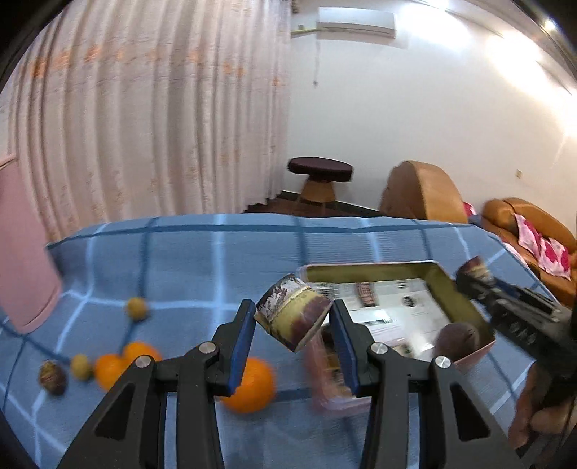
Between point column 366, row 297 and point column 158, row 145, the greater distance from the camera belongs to point column 158, row 145.
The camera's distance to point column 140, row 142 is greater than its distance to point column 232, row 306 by fifty-six centimetres.
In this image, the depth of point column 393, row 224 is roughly thirty-two centimetres.
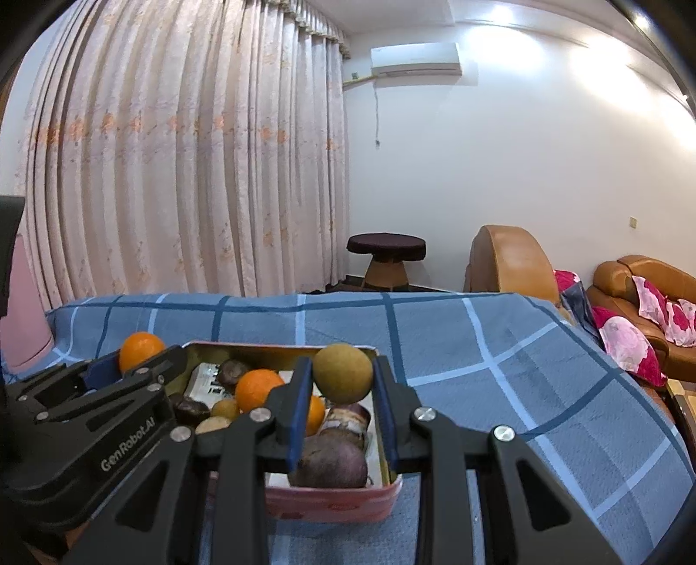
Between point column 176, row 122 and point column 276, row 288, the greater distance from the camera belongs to point column 276, row 288.
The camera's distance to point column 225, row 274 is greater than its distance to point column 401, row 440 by one hundred twenty-seven centimetres.
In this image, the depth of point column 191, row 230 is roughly one hundred fifteen centimetres.
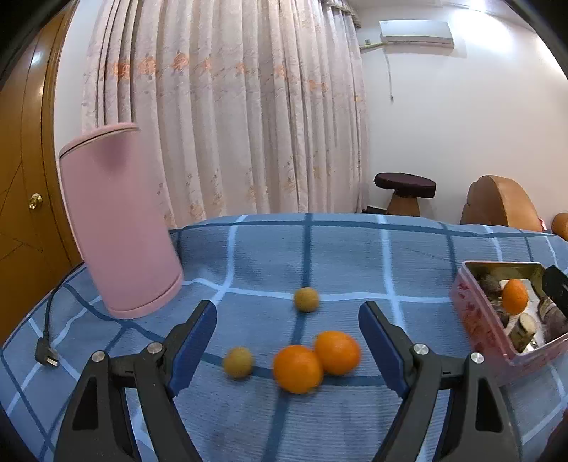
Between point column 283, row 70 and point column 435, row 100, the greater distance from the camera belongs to point column 435, row 100.
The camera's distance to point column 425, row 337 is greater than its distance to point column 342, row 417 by five centimetres.
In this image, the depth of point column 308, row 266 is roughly twenty-seven centimetres.
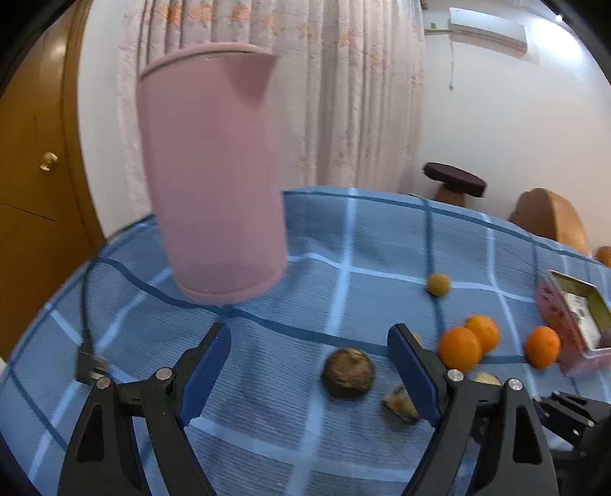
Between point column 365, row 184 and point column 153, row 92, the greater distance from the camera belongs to point column 365, row 184.
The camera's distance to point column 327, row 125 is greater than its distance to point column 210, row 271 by ninety-one centimetres.
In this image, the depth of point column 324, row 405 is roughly fourteen centimetres.
